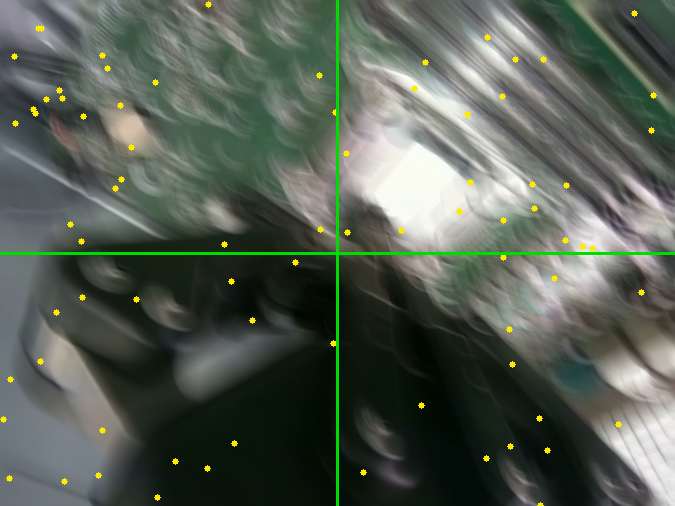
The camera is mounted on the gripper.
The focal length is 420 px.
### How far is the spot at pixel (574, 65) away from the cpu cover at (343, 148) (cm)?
9.1 centimetres

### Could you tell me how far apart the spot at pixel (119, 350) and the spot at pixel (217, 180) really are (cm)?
14.2 centimetres

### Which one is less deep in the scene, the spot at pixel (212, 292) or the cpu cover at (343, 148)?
the spot at pixel (212, 292)

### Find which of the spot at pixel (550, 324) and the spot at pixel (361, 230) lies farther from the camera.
the spot at pixel (550, 324)

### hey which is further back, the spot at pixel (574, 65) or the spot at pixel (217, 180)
the spot at pixel (217, 180)

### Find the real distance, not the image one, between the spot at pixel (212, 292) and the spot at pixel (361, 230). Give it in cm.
6.3 centimetres

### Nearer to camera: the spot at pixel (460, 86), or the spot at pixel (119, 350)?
the spot at pixel (119, 350)

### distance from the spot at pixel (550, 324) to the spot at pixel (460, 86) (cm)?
14.2 centimetres

